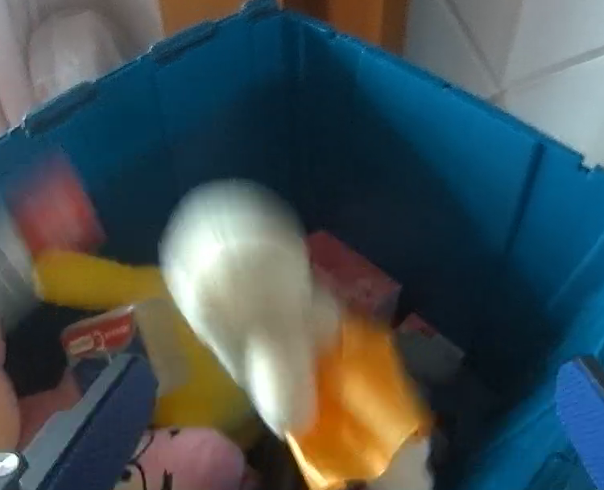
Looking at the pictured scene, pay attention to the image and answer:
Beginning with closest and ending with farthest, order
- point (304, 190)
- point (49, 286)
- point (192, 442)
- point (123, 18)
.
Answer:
point (192, 442) → point (49, 286) → point (304, 190) → point (123, 18)

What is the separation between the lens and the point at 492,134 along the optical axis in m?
0.325

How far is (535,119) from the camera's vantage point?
0.582m

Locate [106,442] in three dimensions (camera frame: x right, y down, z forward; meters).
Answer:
(-0.040, 0.040, 0.089)

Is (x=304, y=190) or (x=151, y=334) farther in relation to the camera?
(x=304, y=190)

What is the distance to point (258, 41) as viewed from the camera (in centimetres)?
42.2

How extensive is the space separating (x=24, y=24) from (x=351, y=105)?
3.401 ft

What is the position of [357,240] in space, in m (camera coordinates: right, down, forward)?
(0.058, -0.005, 0.520)

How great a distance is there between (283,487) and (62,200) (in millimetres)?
277

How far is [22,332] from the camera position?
14.30 inches

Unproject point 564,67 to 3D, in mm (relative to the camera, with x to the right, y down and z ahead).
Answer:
(311, -212, 507)

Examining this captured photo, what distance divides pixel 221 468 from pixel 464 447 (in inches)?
10.63

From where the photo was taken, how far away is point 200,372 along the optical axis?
32.1 cm

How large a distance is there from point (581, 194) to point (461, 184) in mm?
100

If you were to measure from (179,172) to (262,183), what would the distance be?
0.348ft

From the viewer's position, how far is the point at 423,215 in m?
0.423

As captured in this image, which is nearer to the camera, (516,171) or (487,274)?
(516,171)

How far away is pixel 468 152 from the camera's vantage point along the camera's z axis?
350 mm

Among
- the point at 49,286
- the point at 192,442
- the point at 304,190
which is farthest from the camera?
the point at 304,190

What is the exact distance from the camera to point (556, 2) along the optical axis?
462 millimetres

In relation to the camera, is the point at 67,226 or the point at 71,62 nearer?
the point at 67,226

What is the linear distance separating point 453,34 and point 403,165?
29.5 cm

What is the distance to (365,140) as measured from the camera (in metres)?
0.430
